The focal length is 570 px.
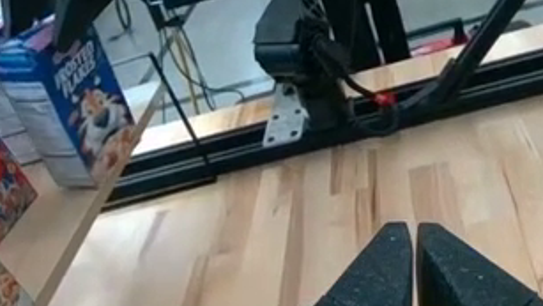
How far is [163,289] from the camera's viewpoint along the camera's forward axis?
59.5 centimetres

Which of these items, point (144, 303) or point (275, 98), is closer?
point (144, 303)

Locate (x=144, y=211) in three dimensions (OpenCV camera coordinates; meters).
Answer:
(-0.151, 0.071, 0.731)

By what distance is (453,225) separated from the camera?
510 millimetres

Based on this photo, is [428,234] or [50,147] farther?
[50,147]

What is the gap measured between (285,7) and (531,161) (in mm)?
306

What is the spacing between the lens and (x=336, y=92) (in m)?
0.689

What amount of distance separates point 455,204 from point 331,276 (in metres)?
0.138

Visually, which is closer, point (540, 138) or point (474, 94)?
point (540, 138)

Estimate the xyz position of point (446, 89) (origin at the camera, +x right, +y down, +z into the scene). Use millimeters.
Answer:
(202, -74, 639)

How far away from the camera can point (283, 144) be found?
0.704 metres

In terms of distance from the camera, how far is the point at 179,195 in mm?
733

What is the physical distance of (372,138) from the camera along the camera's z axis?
2.222 ft

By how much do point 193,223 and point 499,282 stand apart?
23.98 inches

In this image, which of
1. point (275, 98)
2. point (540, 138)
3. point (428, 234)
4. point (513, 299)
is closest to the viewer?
point (513, 299)

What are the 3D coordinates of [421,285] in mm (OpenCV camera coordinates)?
(24, 21, 90)

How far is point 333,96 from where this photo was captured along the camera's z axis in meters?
0.688

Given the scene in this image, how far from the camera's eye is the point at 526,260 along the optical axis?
44.6 cm

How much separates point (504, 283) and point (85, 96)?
0.487 meters

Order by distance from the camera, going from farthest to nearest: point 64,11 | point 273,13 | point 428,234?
point 273,13 > point 64,11 > point 428,234

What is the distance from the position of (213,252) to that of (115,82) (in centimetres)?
19.6

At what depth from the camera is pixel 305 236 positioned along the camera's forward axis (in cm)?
57.8

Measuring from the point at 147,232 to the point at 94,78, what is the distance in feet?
0.726
